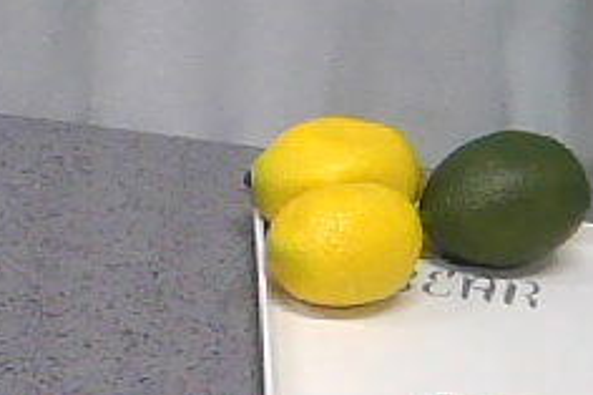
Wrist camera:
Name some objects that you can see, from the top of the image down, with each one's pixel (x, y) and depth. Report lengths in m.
1. yellow lemon: [327, 149], 0.587 m
2. yellow lemon: [348, 242], 0.538 m

